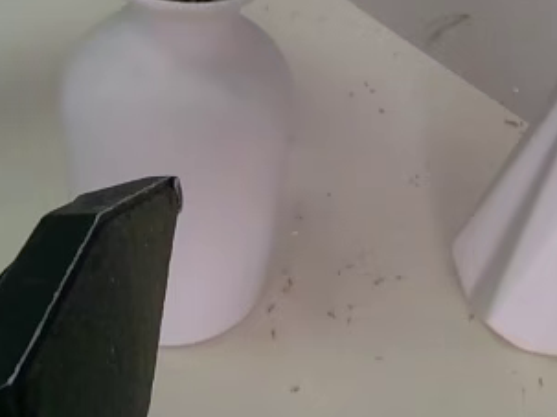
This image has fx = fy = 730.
Report the depth value at the spot at 443,146. Roughly is fine.

Approximately 0.40 m.

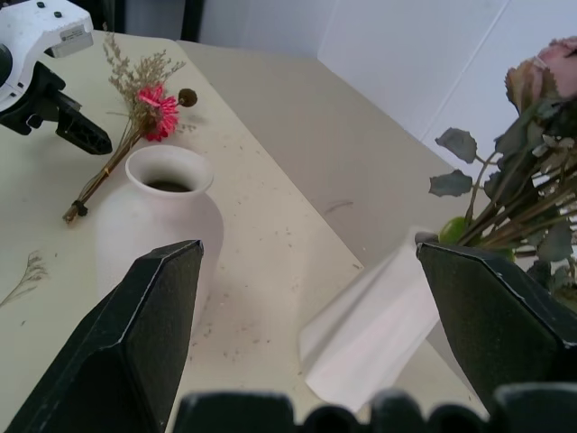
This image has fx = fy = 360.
Report the depth value at the spot at 310,360. Roughly is fine.

Approximately 0.27 m.

